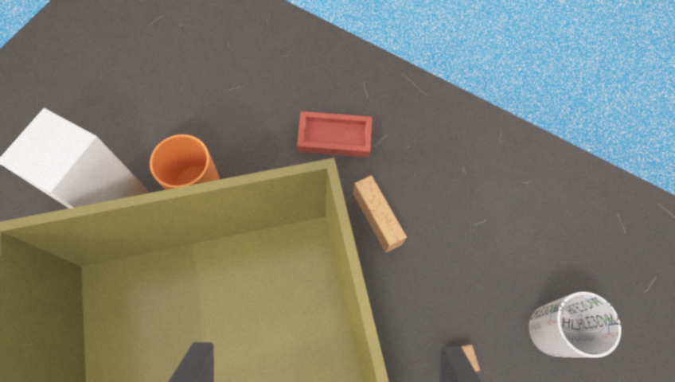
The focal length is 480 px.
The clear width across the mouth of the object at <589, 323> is 46 millimetres.
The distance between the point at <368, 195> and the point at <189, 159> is 176 millimetres.
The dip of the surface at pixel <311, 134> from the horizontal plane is 0 deg.
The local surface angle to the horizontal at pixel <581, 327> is 87 deg.
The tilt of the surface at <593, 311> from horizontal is 88 deg.
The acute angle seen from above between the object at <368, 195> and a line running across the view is 63 deg.
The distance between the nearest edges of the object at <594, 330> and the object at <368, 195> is 132 millimetres.
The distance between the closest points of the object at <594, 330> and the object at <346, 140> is 214 millimetres.
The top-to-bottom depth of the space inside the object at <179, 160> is 61 millimetres.
